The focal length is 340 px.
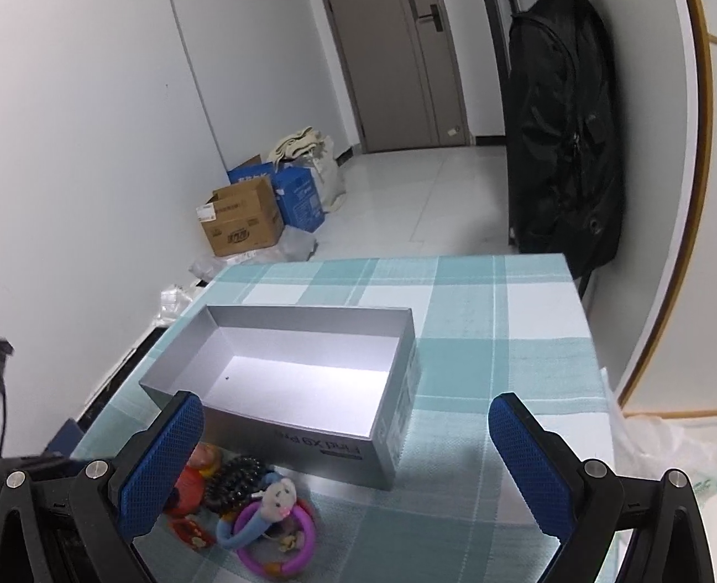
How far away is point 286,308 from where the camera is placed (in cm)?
24.8

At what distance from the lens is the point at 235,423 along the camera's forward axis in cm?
17.9

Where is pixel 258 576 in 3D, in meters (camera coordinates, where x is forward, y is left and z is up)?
(0.138, 0.056, -0.162)

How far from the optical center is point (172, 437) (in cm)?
7.7

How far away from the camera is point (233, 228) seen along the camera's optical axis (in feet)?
3.80

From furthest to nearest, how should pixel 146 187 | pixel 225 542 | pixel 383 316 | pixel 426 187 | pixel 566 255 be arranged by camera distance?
pixel 426 187 → pixel 146 187 → pixel 566 255 → pixel 383 316 → pixel 225 542

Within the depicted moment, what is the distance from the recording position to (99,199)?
0.81 m

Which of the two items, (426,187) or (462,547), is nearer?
(462,547)

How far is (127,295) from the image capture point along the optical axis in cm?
94.2

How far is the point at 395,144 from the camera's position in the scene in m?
2.43

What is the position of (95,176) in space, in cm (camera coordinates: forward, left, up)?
(78.2, 81.3, 36.2)

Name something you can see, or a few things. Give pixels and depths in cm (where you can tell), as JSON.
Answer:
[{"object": "open silver box", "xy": [296, 388], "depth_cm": 25.9}, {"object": "black backpack", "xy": [560, 133], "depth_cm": 34.2}, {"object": "black bead bracelet", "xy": [234, 479]}, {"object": "purple ring", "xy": [279, 544]}]

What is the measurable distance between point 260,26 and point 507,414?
2.05m

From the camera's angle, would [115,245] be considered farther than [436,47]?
No

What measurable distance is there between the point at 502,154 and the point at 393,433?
223.2 centimetres

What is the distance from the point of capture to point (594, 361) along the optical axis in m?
0.21

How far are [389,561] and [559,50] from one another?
0.51m

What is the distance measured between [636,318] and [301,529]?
45.6 centimetres
